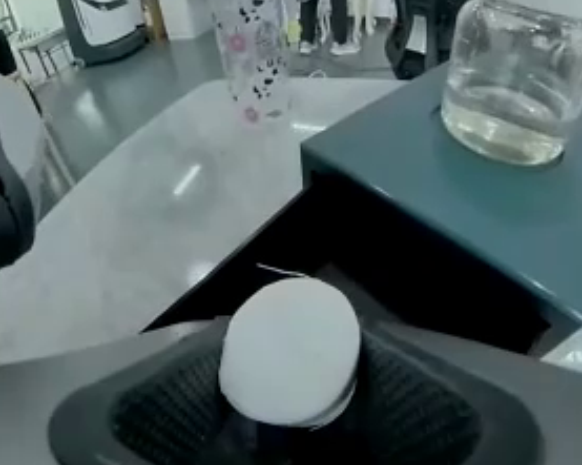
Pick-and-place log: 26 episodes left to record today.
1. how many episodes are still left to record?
There are 26 episodes left to record.
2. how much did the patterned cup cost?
Can't tell from a photo.
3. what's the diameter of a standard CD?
A standard CD is 12 cm across.
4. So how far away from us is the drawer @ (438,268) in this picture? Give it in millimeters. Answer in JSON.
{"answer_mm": 139}
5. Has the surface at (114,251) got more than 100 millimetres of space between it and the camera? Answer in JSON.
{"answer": true}
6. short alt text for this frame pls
Gripper holding a round white object
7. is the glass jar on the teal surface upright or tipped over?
It's upright.
